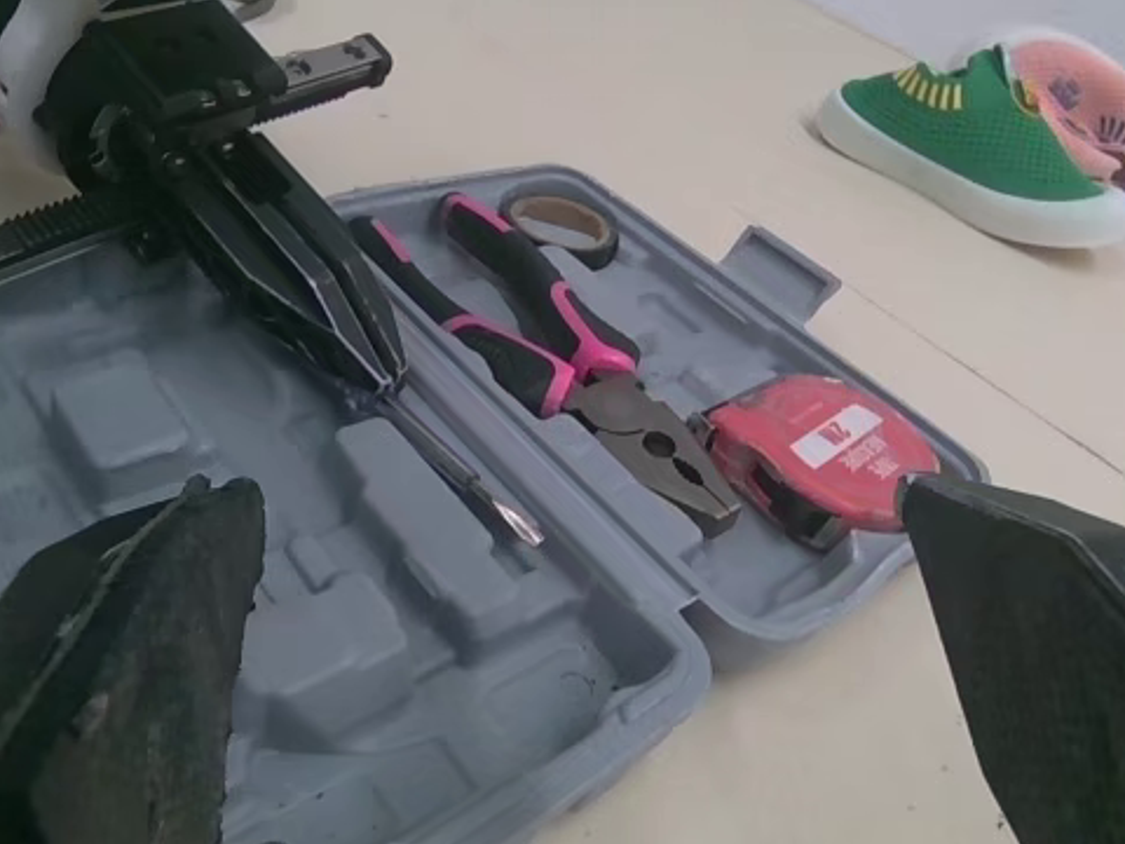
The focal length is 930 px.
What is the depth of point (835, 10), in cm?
75.6
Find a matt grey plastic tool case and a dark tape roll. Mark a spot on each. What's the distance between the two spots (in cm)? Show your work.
Matt grey plastic tool case: pixel (453, 683), depth ≈ 18.0 cm
Dark tape roll: pixel (556, 221), depth ≈ 33.5 cm
Difference in the image plane ≈ 12.5 cm
Depth difference = 33.5 - 18.0 = 15.5 cm
Total distance = √(difference in the image plane² + depth difference²) = √(12.5² + 15.5²) = 19.9 cm
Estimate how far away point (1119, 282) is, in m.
0.448
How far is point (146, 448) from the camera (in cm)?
19.6
